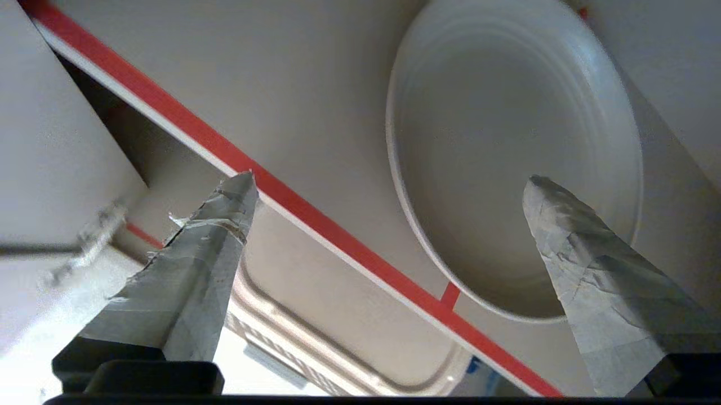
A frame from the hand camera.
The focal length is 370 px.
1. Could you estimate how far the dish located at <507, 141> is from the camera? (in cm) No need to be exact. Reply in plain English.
The dish located at <507, 141> lies at roughly 23 centimetres from the camera.
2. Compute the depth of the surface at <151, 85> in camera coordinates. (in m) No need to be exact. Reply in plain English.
The surface at <151, 85> has a depth from the camera of 0.15 metres.
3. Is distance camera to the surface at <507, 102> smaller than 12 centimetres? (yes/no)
no
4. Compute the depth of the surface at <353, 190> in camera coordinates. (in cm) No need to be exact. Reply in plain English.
The z-distance from the camera to the surface at <353, 190> is 19 centimetres.
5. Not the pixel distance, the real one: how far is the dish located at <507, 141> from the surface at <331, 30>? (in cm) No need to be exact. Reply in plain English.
A straight line from the dish located at <507, 141> to the surface at <331, 30> would be 12 centimetres long.
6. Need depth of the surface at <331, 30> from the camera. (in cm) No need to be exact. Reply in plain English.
From the viewpoint of this photo, the surface at <331, 30> is 19 centimetres away.
